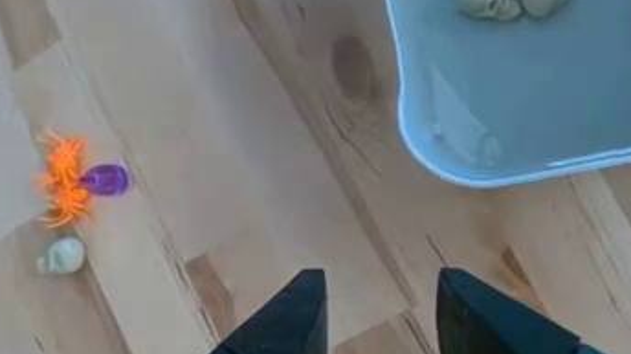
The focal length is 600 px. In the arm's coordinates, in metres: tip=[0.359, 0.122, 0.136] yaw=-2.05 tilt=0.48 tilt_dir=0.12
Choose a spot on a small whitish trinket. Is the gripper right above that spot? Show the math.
Small whitish trinket: pixel (63, 257)
Where the gripper would land: (457, 247)
Gap right in the image: about -0.177 m
Gap up in the image: about -0.009 m
Image right, in the arm's axes = (cos(yaw), sin(yaw)) = (cos(-2.05), sin(-2.05)) = (-0.461, -0.887)
Image up, in the arm's axes = (-sin(yaw), cos(yaw)) = (0.887, -0.461)
Move = gap right * image right + gap up * image up = -0.177 * (-0.461, -0.887) + (-0.009) * (0.887, -0.461) = (0.074, 0.161) m
Goal = tip + move = (0.359, 0.122) + (0.074, 0.161) = (0.433, 0.283) m
Length of the move = sqrt(0.074^2 + 0.161^2) = 0.177 m
Lined up (within 0.02 m)? 0.177 >= 0.02, so no
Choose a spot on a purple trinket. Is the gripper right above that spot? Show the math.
Purple trinket: pixel (105, 180)
Where the gripper would land: (457, 247)
Gap right in the image: about -0.163 m
Gap up in the image: about 0.027 m
Image right, in the arm's axes = (cos(yaw), sin(yaw)) = (cos(-2.05), sin(-2.05)) = (-0.461, -0.887)
Image up, in the arm's axes = (-sin(yaw), cos(yaw)) = (0.887, -0.461)
Move = gap right * image right + gap up * image up = -0.163 * (-0.461, -0.887) + 0.027 * (0.887, -0.461) = (0.099, 0.132) m
Goal = tip + move = (0.359, 0.122) + (0.099, 0.132) = (0.458, 0.254) m
Length of the move = sqrt(0.099^2 + 0.132^2) = 0.165 m
Lined up (within 0.02 m)? 0.165 >= 0.02, so no
